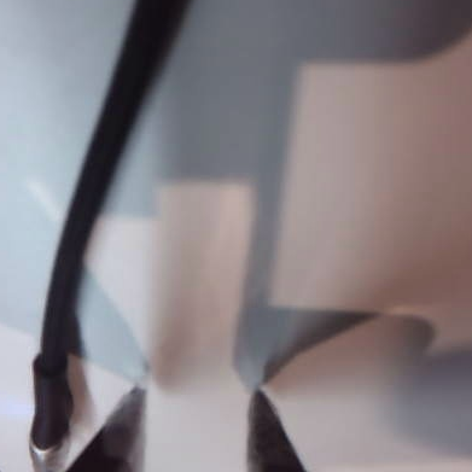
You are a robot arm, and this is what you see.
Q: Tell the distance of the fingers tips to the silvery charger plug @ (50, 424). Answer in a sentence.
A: Right now, the silvery charger plug @ (50, 424) is 3.7 cm from the gripper tips.
